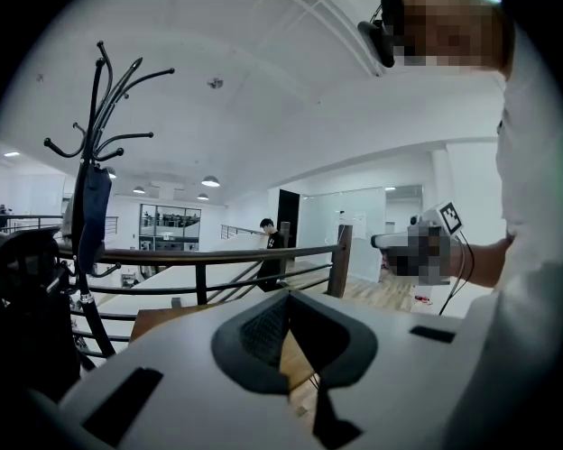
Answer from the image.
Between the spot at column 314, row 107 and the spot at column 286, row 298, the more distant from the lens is the spot at column 314, row 107.
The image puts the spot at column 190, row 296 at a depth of 184cm.
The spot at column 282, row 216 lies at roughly 423cm from the camera.
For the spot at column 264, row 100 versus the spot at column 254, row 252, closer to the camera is the spot at column 254, row 252.
